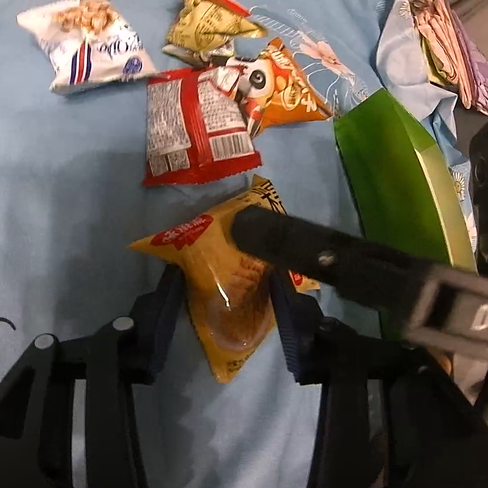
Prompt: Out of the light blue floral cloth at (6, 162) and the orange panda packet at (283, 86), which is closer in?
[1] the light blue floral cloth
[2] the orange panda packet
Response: 1

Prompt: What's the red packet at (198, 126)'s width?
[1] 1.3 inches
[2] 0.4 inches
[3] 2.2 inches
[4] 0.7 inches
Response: 3

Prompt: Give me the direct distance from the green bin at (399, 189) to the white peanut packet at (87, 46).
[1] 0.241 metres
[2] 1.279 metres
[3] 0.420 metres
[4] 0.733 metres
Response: 1

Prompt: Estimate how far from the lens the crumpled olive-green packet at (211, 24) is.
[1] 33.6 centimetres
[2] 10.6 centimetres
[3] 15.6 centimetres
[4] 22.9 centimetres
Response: 3

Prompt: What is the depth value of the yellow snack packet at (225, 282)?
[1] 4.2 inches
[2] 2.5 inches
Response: 1

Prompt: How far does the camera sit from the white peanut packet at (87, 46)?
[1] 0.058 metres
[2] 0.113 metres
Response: 2

